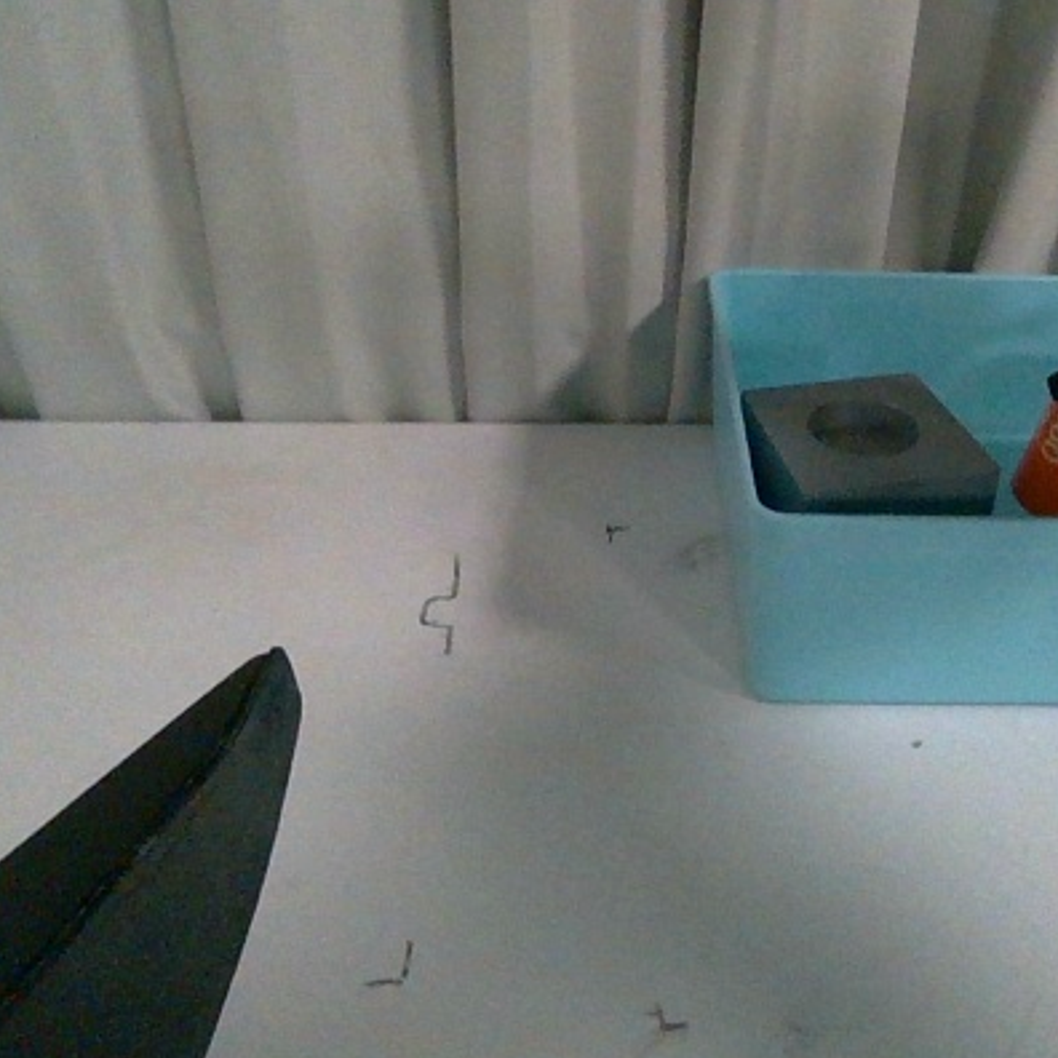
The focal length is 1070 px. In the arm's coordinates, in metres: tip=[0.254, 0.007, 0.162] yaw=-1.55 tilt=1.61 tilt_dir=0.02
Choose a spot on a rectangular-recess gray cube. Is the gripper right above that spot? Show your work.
Rectangular-recess gray cube: pixel (869, 444)
Where the gripper would land: below the picture
Offset right in the picture: about 0.115 m
Offset up in the picture: about 0.342 m
Picture right, in the arm's axes = (cos(yaw), sin(yaw)) = (cos(-1.55), sin(-1.55)) = (0.021, -1.000)
Picture up, in the arm's axes = (-sin(yaw), cos(yaw)) = (1.000, 0.021)
Move = offset right * picture right + offset up * picture up = 0.115 * (0.021, -1.000) + 0.342 * (1.000, 0.021) = (0.344, -0.108) m
Target = tip + move = (0.254, 0.007) + (0.344, -0.108) = (0.598, -0.101) m
Length of the move = sqrt(0.344^2 + (-0.108)^2) = 0.361 m
Lined up (within 0.02 m)? 0.361 >= 0.02, so no
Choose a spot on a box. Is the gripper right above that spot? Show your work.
Box: pixel (1000, 610)
Where the gripper would land: below the picture
Offset right in the picture: about 0.151 m
Offset up in the picture: about 0.255 m
Picture right, in the arm's axes = (cos(yaw), sin(yaw)) = (cos(-1.55), sin(-1.55)) = (0.021, -1.000)
Picture up, in the arm's axes = (-sin(yaw), cos(yaw)) = (1.000, 0.021)
Move = offset right * picture right + offset up * picture up = 0.151 * (0.021, -1.000) + 0.255 * (1.000, 0.021) = (0.258, -0.146) m
Target = tip + move = (0.254, 0.007) + (0.258, -0.146) = (0.512, -0.139) m
Length of the move = sqrt(0.258^2 + (-0.146)^2) = 0.296 m
Lined up (within 0.02 m)? 0.296 >= 0.02, so no
